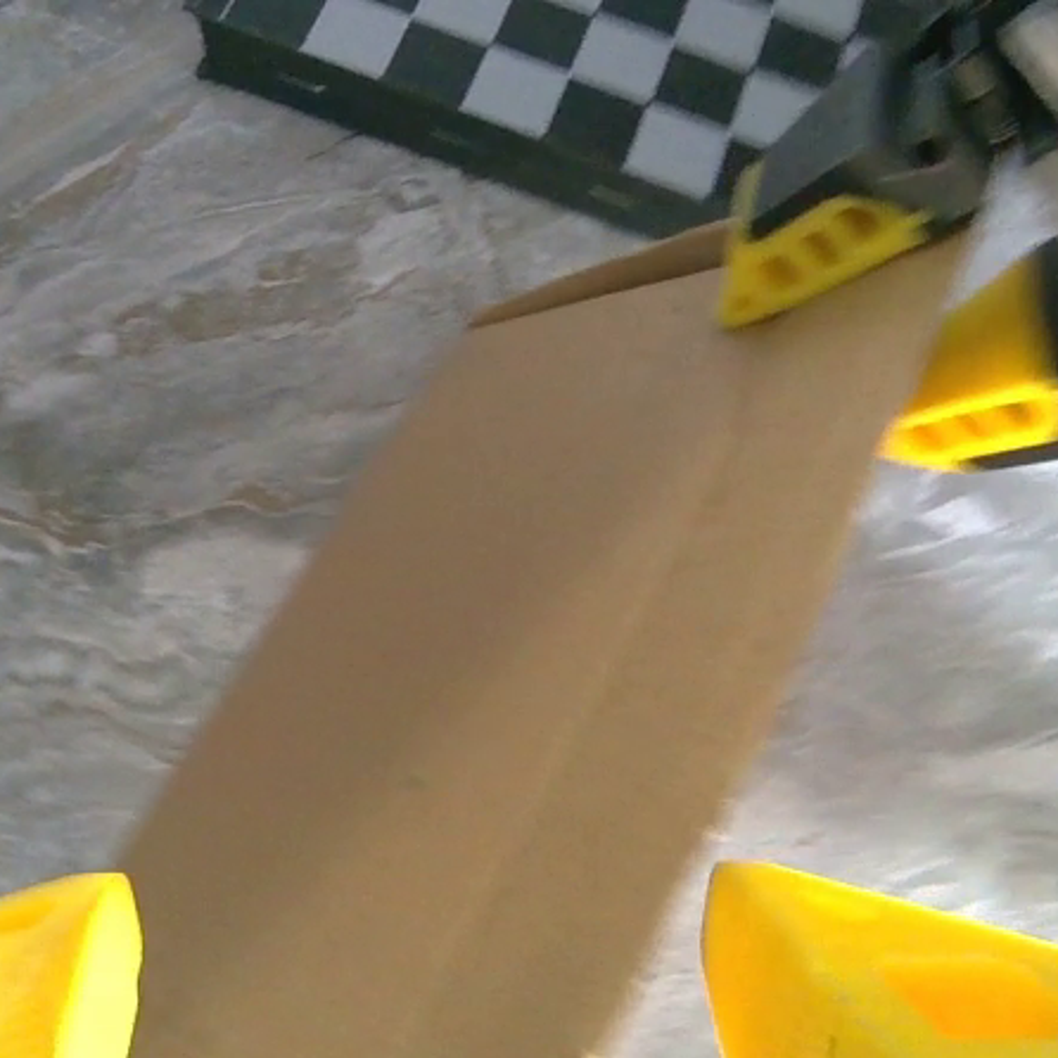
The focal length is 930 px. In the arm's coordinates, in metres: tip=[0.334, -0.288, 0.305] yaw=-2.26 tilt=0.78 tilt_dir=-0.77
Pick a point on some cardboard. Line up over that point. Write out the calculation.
Cardboard: at (421, 840)
Spot straight below the gripper: (379, 905)
Error right in the image ≈ 0.009 m
Error up in the image ≈ 0.014 m
Image right, in the arm's axes = (cos(yaw), sin(yaw)) = (cos(-2.26), sin(-2.26)) = (-0.636, -0.772)
Image up, in the arm's axes = (-sin(yaw), cos(yaw)) = (0.772, -0.636)
Move = error right · image right + error up · image up = 0.009 · (-0.636, -0.772) + 0.014 · (0.772, -0.636) = (0.005, -0.016) m
New position = tip + move = (0.334, -0.288) + (0.005, -0.016) = (0.339, -0.304) m
Length of the move = √(0.005² + (-0.016)²) = 0.017 m
Lined up before the move (within 0.02 m)? 0.017 < 0.02, so yes
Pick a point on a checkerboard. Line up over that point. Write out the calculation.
Checkerboard: at (663, 93)
Spot straight below the gripper: (379, 905)
Error right in the image ≈ 0.134 m
Error up in the image ≈ 0.356 m
Image right, in the arm's axes = (cos(yaw), sin(yaw)) = (cos(-2.26), sin(-2.26)) = (-0.636, -0.772)
Image up, in the arm's axes = (-sin(yaw), cos(yaw)) = (0.772, -0.636)
Move = error right · image right + error up · image up = 0.134 · (-0.636, -0.772) + 0.356 · (0.772, -0.636) = (0.190, -0.330) m
New position = tip + move = (0.334, -0.288) + (0.190, -0.330) = (0.524, -0.618) m
Length of the move = √(0.190² + (-0.330)²) = 0.381 m
Lined up before the move (within 0.02 m)? 0.381 ≥ 0.02, so no
